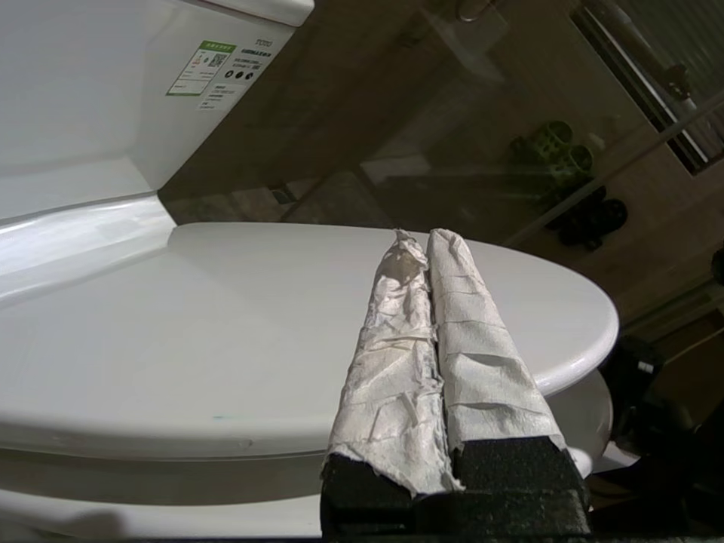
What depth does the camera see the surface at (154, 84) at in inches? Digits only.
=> 16.6
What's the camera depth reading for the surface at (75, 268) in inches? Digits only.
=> 18.3
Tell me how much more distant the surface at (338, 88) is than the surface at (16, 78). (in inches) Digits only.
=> 35.3
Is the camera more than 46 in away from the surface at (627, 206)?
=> Yes
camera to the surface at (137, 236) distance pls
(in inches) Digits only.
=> 21.6
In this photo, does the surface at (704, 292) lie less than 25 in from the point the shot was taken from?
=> No
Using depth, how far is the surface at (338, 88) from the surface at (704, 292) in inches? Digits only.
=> 38.8
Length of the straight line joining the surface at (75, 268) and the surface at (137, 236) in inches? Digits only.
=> 3.7
